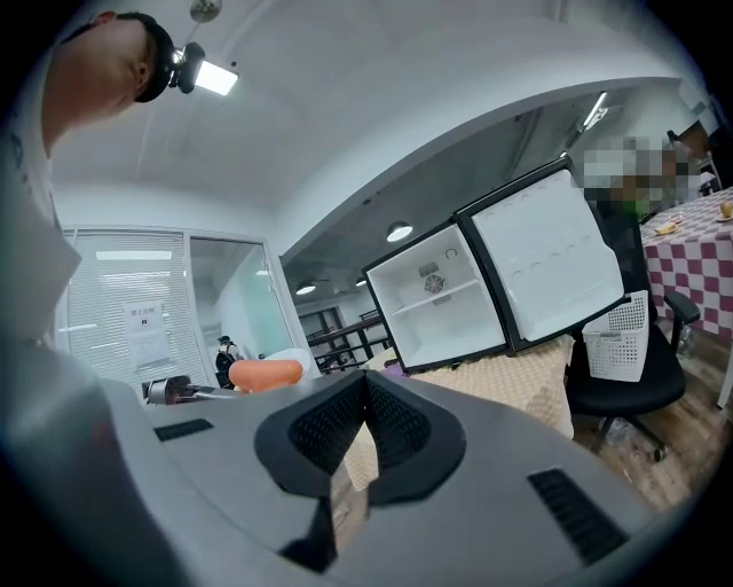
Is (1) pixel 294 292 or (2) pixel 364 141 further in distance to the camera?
(1) pixel 294 292

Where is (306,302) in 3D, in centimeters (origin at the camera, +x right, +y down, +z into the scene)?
(-154.2, 27.9, 417.0)

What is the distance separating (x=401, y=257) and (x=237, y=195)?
230.7cm

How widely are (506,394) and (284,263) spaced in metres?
2.334

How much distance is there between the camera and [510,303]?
375 millimetres

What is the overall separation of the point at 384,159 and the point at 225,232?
175.0cm

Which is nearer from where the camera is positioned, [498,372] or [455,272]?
[498,372]

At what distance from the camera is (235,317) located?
1.567 meters

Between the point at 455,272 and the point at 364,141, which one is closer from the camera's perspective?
the point at 455,272

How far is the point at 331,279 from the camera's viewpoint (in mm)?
4526

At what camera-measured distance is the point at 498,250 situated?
377 millimetres

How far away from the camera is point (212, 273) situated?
1.419m

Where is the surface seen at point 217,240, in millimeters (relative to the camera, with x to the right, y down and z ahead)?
(-1561, -524, 1416)

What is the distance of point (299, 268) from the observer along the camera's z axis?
390.0 cm

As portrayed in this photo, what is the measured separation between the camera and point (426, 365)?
0.577m

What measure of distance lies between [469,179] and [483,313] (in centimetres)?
343.4

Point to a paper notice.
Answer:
[144, 334]

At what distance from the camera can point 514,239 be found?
1.154 ft
